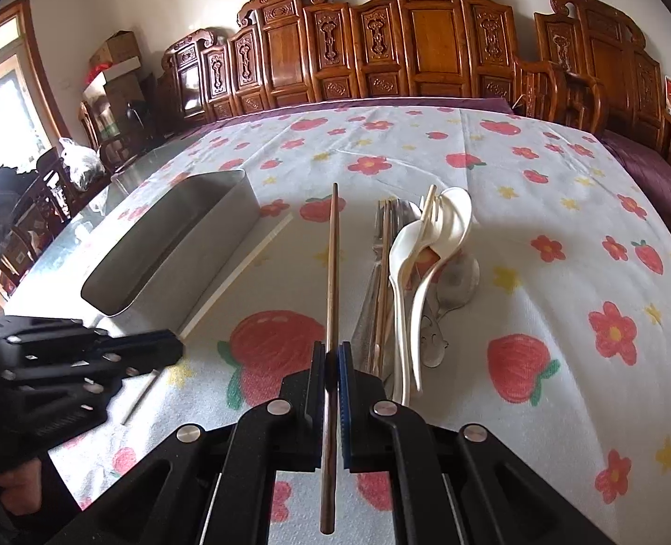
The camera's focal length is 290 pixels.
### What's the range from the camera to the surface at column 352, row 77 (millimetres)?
1071mm.

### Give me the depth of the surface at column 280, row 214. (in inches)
12.3in.

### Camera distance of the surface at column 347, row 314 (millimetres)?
204mm.

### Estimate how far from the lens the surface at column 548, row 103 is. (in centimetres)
49.8cm.

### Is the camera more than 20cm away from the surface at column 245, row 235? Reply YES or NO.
YES.

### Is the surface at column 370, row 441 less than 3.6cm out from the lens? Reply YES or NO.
NO.

